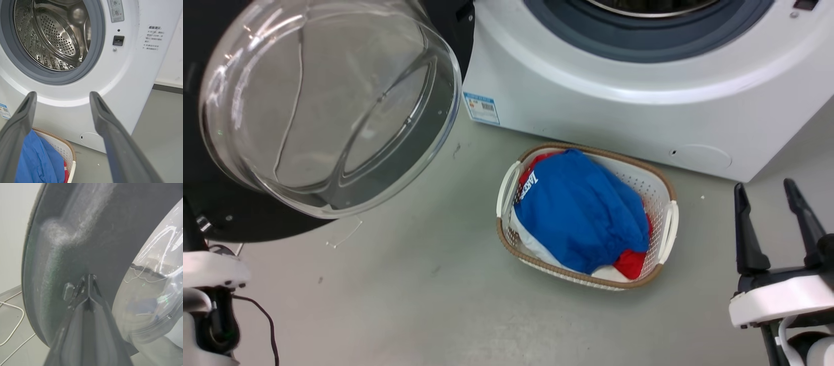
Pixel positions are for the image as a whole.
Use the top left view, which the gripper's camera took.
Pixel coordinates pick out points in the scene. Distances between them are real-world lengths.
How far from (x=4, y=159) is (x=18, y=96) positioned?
0.512 m

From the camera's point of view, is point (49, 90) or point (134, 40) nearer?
point (134, 40)

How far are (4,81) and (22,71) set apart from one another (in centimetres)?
10.1

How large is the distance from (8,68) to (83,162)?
1.599 feet

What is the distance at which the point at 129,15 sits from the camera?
29.0 cm

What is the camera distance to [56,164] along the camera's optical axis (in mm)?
452

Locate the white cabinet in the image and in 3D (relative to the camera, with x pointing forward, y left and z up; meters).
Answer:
[126,81], at (0.360, -0.085, 0.026)

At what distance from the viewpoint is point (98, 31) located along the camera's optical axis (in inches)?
12.64

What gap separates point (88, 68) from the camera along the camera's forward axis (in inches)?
15.01

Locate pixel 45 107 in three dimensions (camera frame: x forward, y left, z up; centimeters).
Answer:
(49.6, 17.6, -6.1)

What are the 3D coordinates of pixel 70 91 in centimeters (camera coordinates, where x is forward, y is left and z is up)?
(44.5, 7.1, 0.1)

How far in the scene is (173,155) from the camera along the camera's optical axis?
0.663 m

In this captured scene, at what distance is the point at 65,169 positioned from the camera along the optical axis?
47.2cm

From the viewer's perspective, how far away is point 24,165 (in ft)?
1.325

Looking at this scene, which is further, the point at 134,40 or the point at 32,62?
the point at 32,62

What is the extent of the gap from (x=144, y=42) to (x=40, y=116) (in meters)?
0.453

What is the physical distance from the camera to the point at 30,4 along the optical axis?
2.047ft
